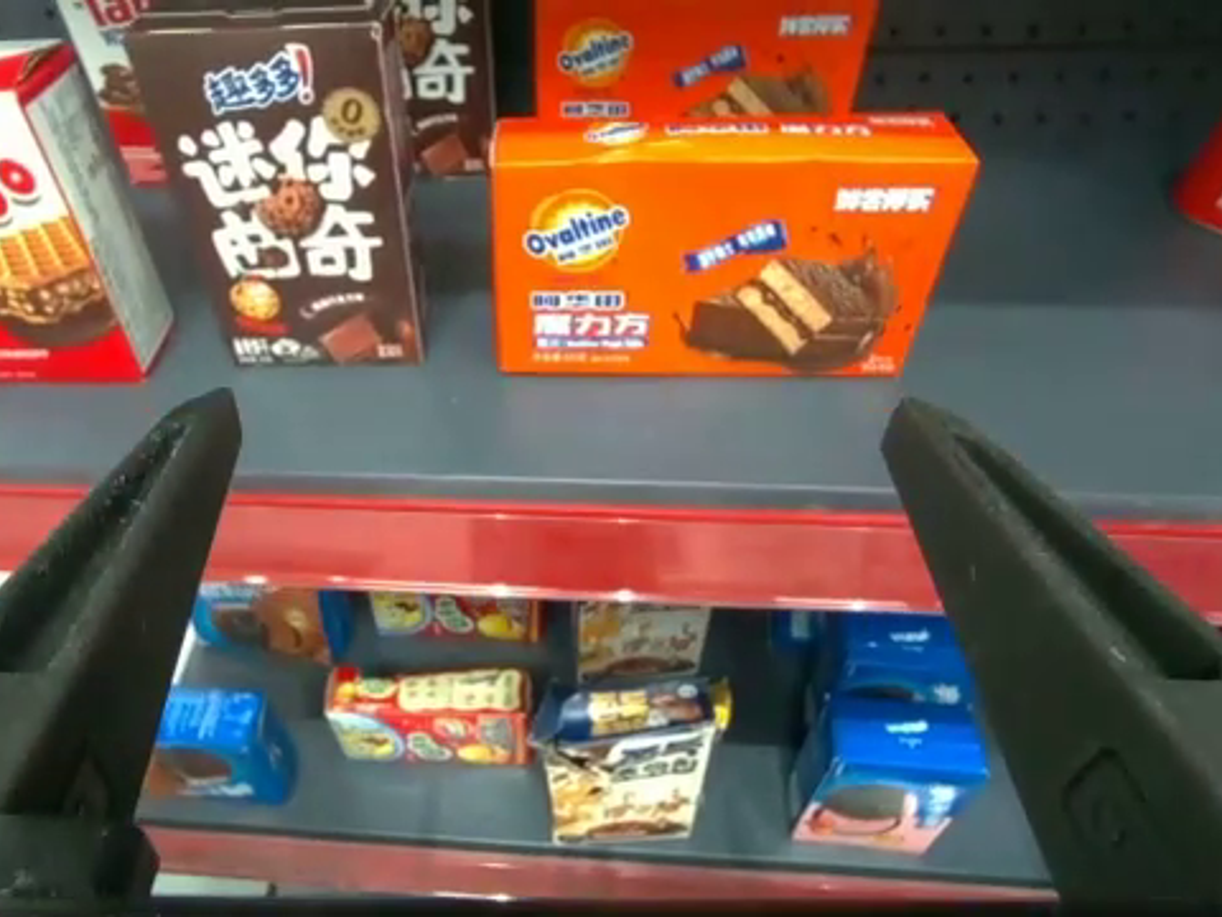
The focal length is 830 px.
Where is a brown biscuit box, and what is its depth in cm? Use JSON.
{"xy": [273, 87], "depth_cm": 28.6}
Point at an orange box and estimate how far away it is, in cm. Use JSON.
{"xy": [719, 245], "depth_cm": 31.8}
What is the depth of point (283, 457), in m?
0.343
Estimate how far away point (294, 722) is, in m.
0.701
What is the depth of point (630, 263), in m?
0.325
